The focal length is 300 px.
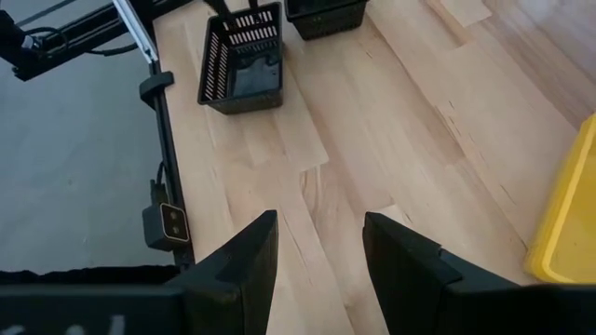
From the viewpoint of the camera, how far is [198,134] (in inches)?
17.13

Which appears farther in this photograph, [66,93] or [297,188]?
[66,93]

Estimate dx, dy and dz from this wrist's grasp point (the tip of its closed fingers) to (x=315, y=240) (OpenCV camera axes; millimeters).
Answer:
(11, 60, 227)

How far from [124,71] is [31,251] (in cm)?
110.3

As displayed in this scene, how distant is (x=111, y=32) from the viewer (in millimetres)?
573

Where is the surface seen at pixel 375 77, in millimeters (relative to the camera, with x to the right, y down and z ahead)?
(107, -124, 402)

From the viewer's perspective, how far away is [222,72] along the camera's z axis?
45.3 centimetres

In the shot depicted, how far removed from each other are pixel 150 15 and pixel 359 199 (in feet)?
1.717

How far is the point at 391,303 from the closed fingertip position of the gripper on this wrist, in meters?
0.036

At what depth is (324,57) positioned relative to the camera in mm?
436

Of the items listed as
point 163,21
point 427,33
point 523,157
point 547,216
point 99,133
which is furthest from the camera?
point 99,133

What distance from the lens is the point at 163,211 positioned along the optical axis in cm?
34.1

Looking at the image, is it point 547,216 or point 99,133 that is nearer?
point 547,216

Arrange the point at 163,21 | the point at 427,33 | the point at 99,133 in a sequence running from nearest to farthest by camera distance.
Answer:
1. the point at 427,33
2. the point at 163,21
3. the point at 99,133

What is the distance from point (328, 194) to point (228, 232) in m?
0.129

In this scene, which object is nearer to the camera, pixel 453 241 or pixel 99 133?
pixel 453 241

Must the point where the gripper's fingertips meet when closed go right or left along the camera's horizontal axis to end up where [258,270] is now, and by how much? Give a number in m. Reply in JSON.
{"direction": "left", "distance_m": 0.019}

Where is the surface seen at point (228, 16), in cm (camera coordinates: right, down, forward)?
(-9.7, -22.3, 43.3)

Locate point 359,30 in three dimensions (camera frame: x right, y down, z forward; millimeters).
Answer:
(95, -206, 441)

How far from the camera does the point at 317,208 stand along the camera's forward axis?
35.0 centimetres

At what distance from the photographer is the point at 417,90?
38.0 cm

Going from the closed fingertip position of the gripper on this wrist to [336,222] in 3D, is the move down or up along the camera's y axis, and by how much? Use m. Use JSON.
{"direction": "down", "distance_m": 0.041}

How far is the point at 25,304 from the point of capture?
0.034 metres

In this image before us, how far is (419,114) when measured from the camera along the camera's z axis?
0.366 meters

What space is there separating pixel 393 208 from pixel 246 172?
7.33 inches

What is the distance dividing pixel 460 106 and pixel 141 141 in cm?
157.8

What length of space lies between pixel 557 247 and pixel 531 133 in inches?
4.86
